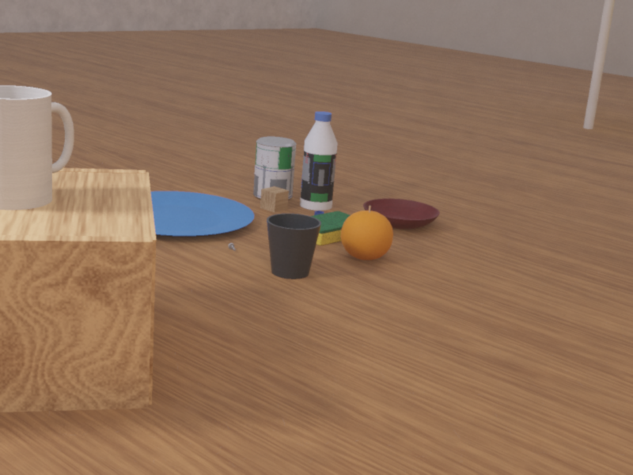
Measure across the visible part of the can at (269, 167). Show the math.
Actual span ≈ 7.2 cm
Edges: (254, 167), (293, 169)
Span in pixels = √((293 − 254)² + (169 − 167)²) = 39 px
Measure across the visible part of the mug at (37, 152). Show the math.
Actual span ≈ 12.8 cm
Edges: (37, 89), (37, 207)
Span in pixels = 207 − 89 = 118 px
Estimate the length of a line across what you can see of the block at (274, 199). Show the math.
Actual span ≈ 4.8 cm
Edges: (260, 198), (287, 200)
Span in pixels = √((287 − 260)² + (200 − 198)²) = 27 px
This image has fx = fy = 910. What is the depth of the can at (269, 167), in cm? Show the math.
Distance from the camera = focal length × actual span ÷ span in pixels = 910 × 7.2 ÷ 39 = 168.0 cm
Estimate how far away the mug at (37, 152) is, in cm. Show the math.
Distance from the camera = focal length × actual span ÷ span in pixels = 910 × 12.8 ÷ 118 = 98.7 cm
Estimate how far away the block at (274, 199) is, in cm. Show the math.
Distance from the camera = focal length × actual span ÷ span in pixels = 910 × 4.8 ÷ 27 = 161.8 cm
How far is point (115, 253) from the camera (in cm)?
86.4
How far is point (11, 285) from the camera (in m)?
0.854
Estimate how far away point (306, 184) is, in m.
1.660
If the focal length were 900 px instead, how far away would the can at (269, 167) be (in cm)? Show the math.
Distance from the camera = focal length × actual span ÷ span in pixels = 900 × 7.2 ÷ 39 = 166.2 cm
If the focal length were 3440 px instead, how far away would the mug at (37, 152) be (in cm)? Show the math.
Distance from the camera = focal length × actual span ÷ span in pixels = 3440 × 12.8 ÷ 118 = 373.2 cm
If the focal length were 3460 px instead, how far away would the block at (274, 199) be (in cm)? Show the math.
Distance from the camera = focal length × actual span ÷ span in pixels = 3460 × 4.8 ÷ 27 = 615.1 cm
